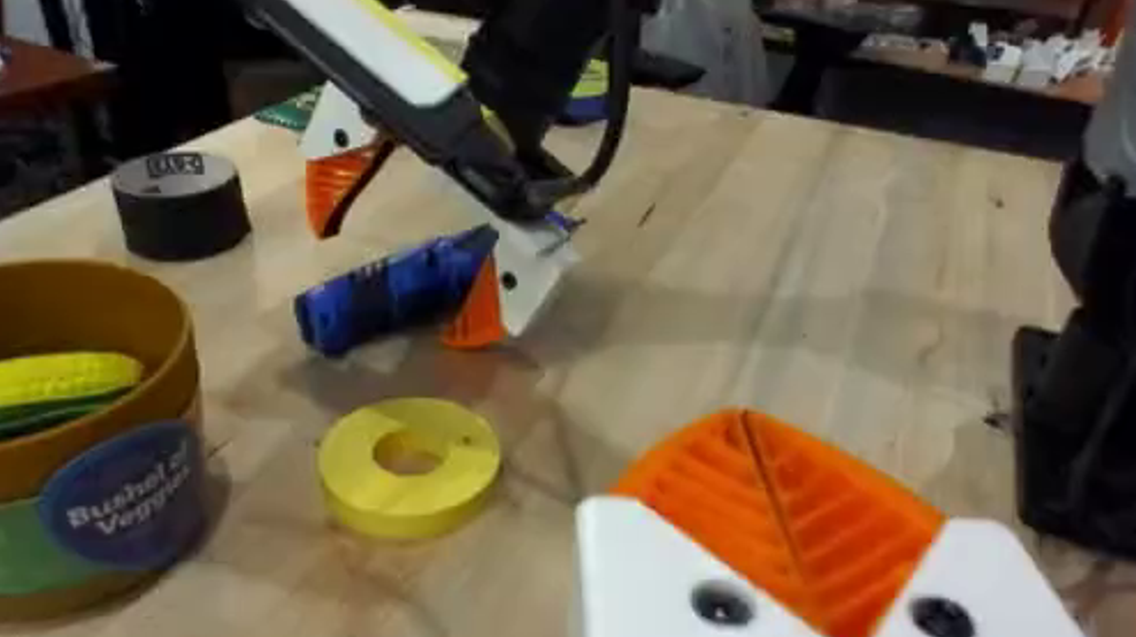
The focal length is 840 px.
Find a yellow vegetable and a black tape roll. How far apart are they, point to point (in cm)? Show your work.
Yellow vegetable: at (63, 375), depth ≈ 35.3 cm
Black tape roll: at (180, 192), depth ≈ 57.6 cm
Difference in the image plane ≈ 13.9 cm
Depth difference = 57.6 − 35.3 = 22.3 cm
Straight-line distance = √(difference in the image plane² + depth difference²) = √(13.9² + 22.3²) = 26.3 cm
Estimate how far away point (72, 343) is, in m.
0.40
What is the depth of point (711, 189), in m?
0.74
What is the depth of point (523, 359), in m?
0.51
